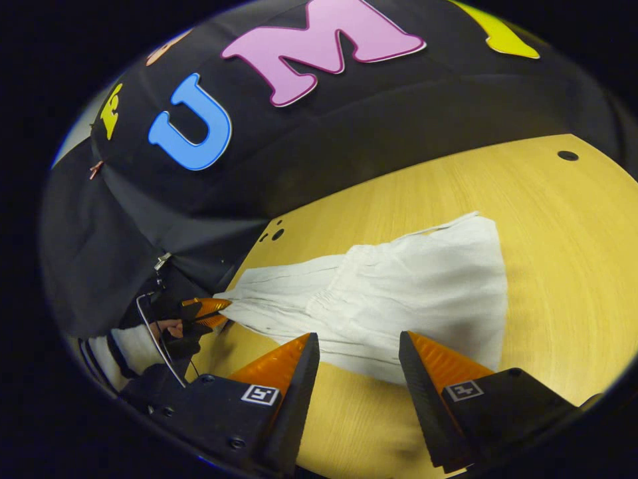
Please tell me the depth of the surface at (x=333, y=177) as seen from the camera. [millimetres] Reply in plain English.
Along the camera's viewing axis, the surface at (x=333, y=177) is 643 mm out.

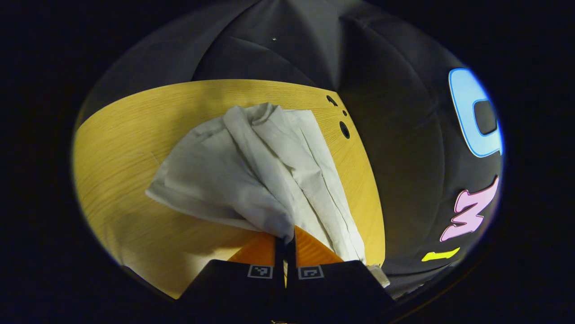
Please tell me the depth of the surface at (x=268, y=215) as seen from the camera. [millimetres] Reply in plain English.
Along the camera's viewing axis, the surface at (x=268, y=215) is 131 mm out.

